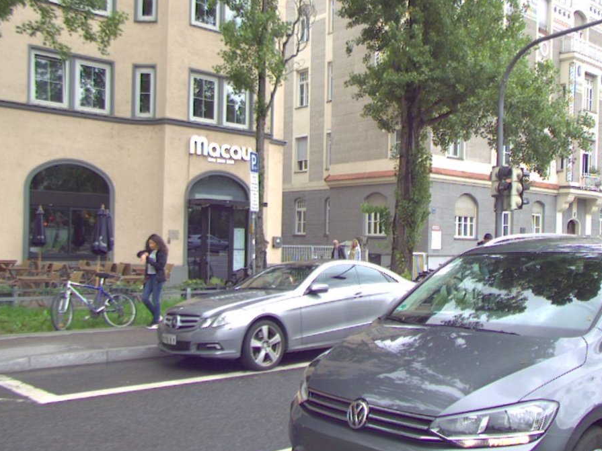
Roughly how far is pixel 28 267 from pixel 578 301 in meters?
15.5

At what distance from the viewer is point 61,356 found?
866cm

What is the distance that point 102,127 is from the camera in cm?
2078

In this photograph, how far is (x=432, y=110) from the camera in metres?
19.4

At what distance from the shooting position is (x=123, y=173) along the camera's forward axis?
21148mm

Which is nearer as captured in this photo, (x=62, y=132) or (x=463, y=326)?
(x=463, y=326)

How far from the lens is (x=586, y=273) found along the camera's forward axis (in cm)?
603

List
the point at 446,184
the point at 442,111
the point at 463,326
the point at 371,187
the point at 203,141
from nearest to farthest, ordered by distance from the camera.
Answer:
the point at 463,326 < the point at 442,111 < the point at 203,141 < the point at 446,184 < the point at 371,187

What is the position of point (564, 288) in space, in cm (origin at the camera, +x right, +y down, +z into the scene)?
(246, 57, 620)

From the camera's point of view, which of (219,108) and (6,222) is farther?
(219,108)

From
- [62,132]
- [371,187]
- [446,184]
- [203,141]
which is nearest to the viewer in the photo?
[62,132]

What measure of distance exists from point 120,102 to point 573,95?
27335mm

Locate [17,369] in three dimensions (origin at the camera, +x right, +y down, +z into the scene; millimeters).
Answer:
(-3537, 1727, 8267)

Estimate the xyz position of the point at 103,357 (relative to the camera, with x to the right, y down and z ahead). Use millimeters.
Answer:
(-2680, 1735, 9010)

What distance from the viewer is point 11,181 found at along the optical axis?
62.4ft

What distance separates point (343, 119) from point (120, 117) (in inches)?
662

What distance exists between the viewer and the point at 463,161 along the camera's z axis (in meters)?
32.5

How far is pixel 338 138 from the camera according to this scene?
3597 cm

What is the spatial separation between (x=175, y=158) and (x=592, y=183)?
2712 centimetres

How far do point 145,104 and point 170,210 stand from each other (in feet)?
11.3

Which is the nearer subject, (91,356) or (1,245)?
(91,356)

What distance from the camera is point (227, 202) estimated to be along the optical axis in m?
21.9

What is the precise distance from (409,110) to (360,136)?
16519 millimetres
